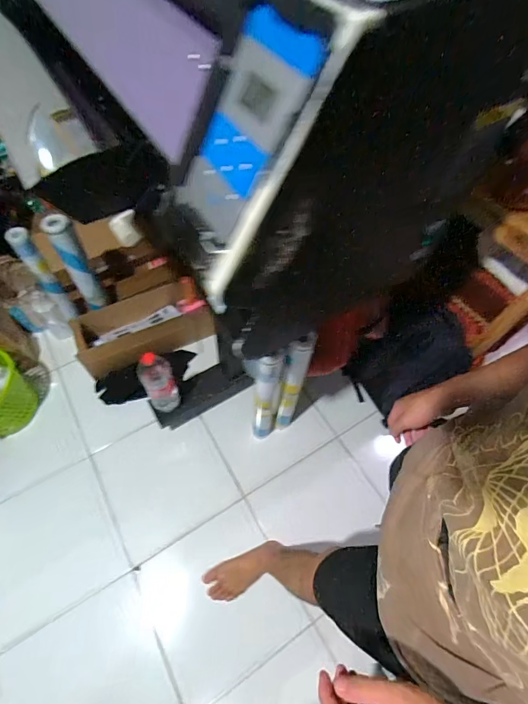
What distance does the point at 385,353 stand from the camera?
4.420 feet

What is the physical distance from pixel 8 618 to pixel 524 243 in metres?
1.671

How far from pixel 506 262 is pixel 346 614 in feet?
3.374

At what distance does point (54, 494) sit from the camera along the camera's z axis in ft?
4.011

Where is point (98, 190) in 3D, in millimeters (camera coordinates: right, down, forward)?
(-319, -313, 696)

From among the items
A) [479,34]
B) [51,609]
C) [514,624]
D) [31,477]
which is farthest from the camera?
[31,477]

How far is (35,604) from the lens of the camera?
107.9 centimetres

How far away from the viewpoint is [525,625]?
0.248 m

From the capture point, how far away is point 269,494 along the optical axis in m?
1.292

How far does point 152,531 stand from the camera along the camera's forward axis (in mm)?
1268

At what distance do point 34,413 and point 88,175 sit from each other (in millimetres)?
964

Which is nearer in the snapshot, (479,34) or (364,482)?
(479,34)

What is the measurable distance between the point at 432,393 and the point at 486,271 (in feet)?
2.436

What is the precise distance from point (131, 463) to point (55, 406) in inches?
13.60

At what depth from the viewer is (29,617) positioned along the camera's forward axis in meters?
1.059

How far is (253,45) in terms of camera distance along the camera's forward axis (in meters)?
0.329

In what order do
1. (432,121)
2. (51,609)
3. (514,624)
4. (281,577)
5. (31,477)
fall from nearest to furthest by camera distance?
1. (514,624)
2. (432,121)
3. (281,577)
4. (51,609)
5. (31,477)

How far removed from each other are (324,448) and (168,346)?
0.694 metres

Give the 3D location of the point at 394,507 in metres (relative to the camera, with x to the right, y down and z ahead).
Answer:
(0.187, 0.223, 0.544)

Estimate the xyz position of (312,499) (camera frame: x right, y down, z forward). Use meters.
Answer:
(0.169, 0.513, 1.320)

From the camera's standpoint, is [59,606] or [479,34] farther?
[59,606]

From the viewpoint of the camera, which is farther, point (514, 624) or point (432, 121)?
point (432, 121)

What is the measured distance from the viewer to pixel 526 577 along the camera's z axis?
10.51 inches
